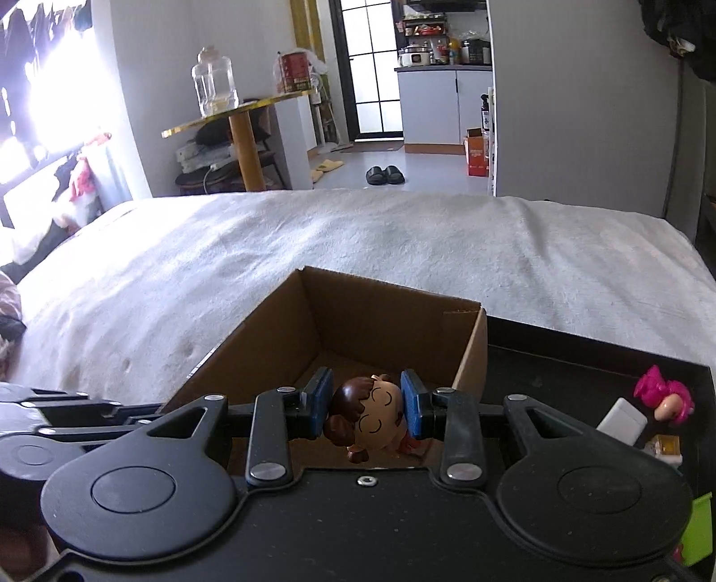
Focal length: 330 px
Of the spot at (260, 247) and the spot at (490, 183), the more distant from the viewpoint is the spot at (490, 183).
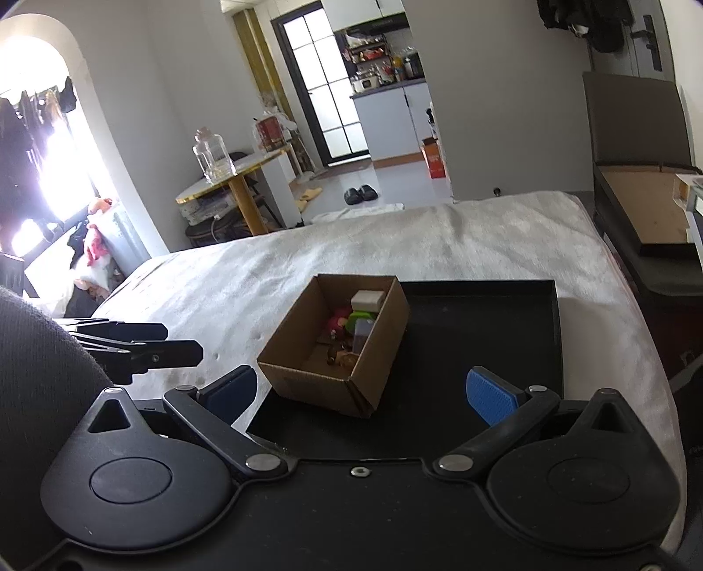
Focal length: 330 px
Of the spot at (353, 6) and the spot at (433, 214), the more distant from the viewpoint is the spot at (353, 6).
